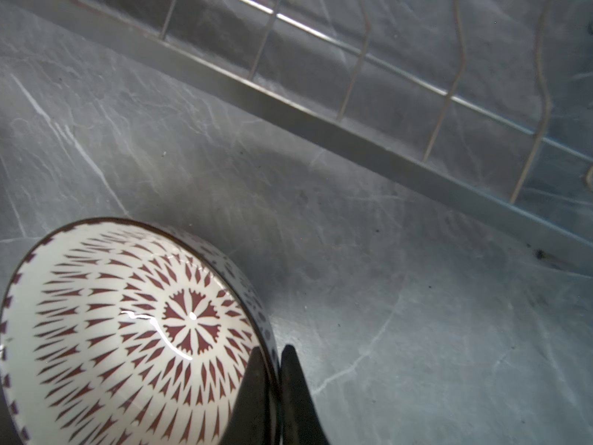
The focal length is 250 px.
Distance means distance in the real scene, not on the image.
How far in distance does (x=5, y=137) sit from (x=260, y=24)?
162 mm

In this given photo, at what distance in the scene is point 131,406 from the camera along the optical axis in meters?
0.12

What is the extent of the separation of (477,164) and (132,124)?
200mm

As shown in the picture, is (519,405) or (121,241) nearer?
(121,241)

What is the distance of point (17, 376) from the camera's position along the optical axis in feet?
0.32

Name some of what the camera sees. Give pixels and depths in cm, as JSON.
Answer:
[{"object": "lattice bowl", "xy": [111, 338], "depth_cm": 12.4}]

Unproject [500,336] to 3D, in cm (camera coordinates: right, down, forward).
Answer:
(12.1, 6.3, 16.1)

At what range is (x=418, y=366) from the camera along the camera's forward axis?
0.16 meters

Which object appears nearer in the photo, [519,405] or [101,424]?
[101,424]

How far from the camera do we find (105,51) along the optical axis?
0.13 meters

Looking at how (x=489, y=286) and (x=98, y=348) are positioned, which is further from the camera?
(x=489, y=286)

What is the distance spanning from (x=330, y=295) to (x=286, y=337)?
36 millimetres

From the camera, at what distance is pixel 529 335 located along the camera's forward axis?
16.2cm

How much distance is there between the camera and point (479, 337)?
0.16 m

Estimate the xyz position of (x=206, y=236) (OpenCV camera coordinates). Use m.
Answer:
(-0.054, 0.007, 0.144)

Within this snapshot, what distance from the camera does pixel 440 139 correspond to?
14.9cm

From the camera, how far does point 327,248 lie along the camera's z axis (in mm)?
150

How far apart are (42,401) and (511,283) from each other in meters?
0.25
